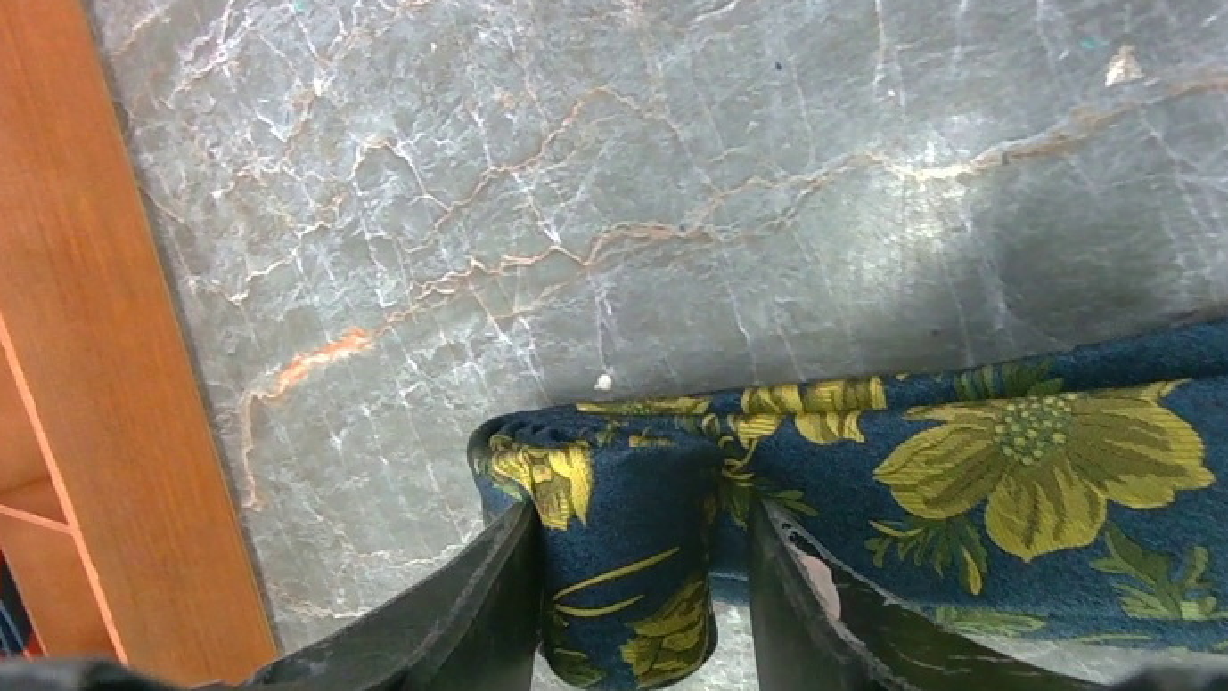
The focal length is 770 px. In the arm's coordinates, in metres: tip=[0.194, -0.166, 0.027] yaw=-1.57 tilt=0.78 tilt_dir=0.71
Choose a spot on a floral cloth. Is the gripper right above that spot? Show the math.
Floral cloth: at (1127, 492)
Where the gripper would land: (643, 520)
Gap right in the picture ≈ 0.077 m
Gap up in the picture ≈ 0.022 m
Picture right, in the arm's axes = (cos(yaw), sin(yaw)) = (cos(-1.57), sin(-1.57)) = (0.001, -1.000)
Picture up, in the arm's axes = (-sin(yaw), cos(yaw)) = (1.000, 0.001)
Move = gap right * picture right + gap up * picture up = 0.077 * (0.001, -1.000) + 0.022 * (1.000, 0.001) = (0.022, -0.077) m
New position = tip + move = (0.194, -0.166) + (0.022, -0.077) = (0.216, -0.243) m
Length of the move = sqrt(0.022^2 + (-0.077)^2) = 0.080 m
Lined up (within 0.02 m)? 0.080 >= 0.02, so no
